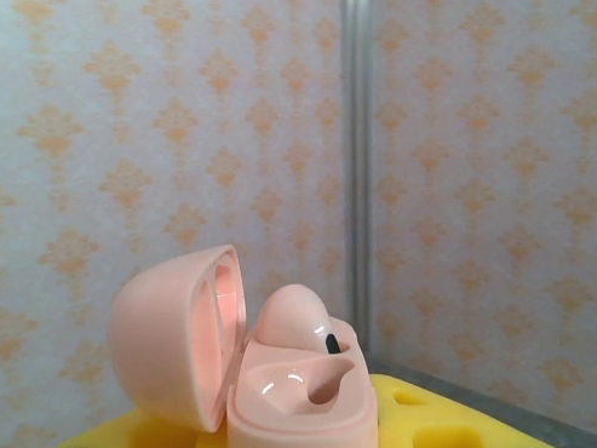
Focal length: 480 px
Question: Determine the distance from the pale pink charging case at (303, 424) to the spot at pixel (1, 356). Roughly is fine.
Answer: The distance from the pale pink charging case at (303, 424) to the spot at pixel (1, 356) is 49 cm.

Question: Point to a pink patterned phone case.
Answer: I can't tell, because I don't see any pink patterned phone case.

